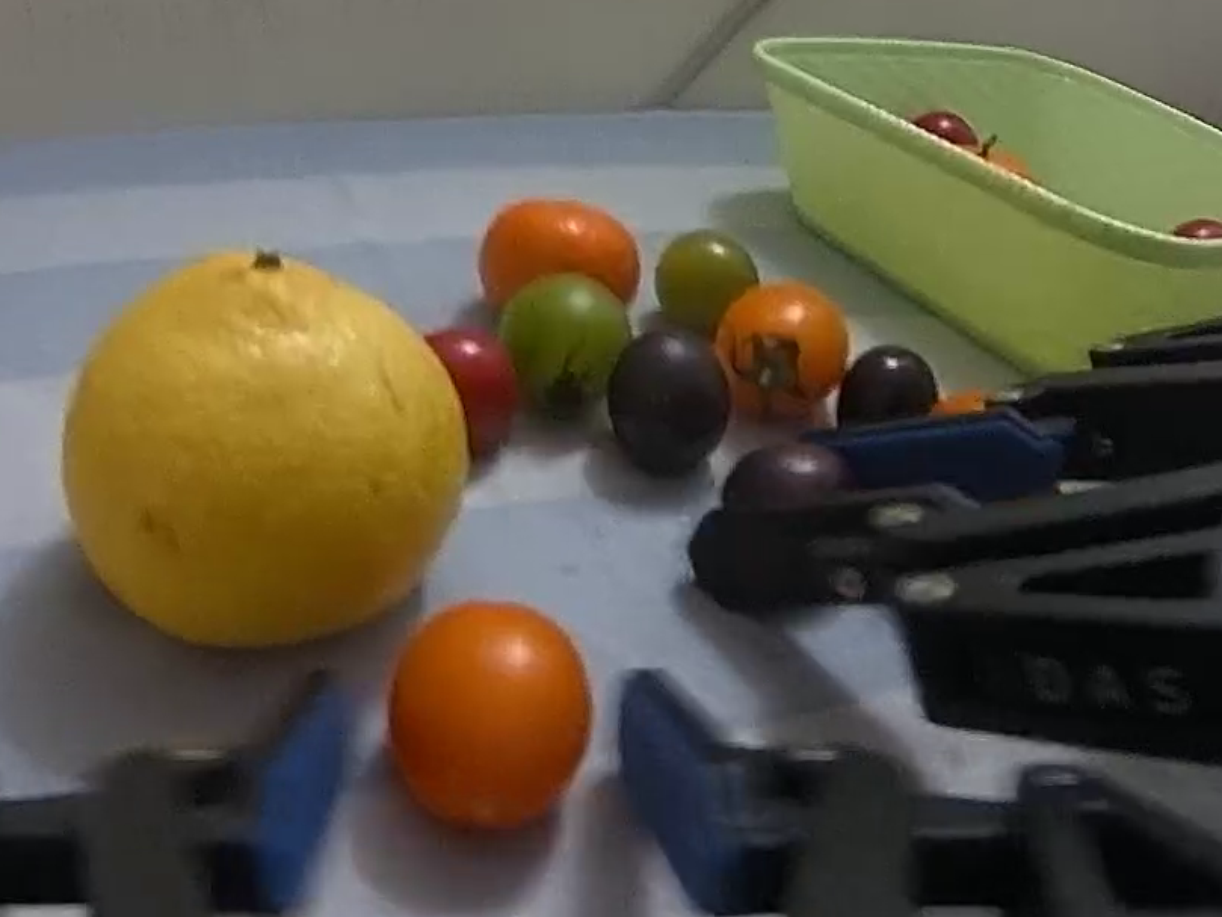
If the basket at x=1064, y=277 swapped spots with whatever lies at the centre of the frame, would the basket at x=1064, y=277 head left or right?
Answer:
Left
Which half of the photo should I crop off to keep the big yellow citrus at x=263, y=450, right or left?
Answer:
Right
After a 180-degree roll of the camera about its lens axis, is the orange tomato at x=490, y=715 pictured to the right or left of the big yellow citrus at x=263, y=450?
Answer:
Left
